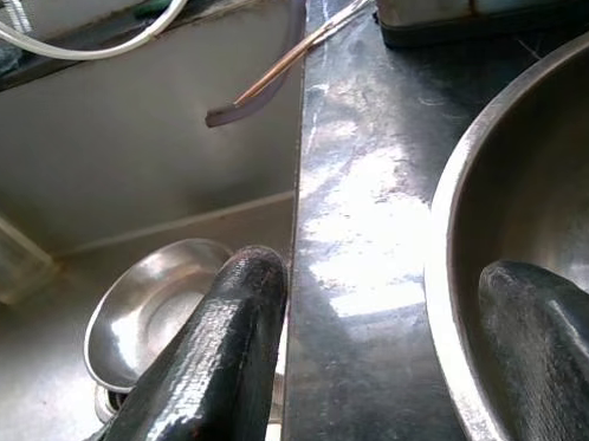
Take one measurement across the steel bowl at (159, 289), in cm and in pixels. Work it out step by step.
Real size: about 17.4 cm
Edge pixels: (91, 375), (200, 239)
Apparent size = sqrt((200 - 91)^2 + (375 - 239)^2) = 174 px
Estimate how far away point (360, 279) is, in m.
0.160
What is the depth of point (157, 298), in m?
0.534
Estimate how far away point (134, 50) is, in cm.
43.4
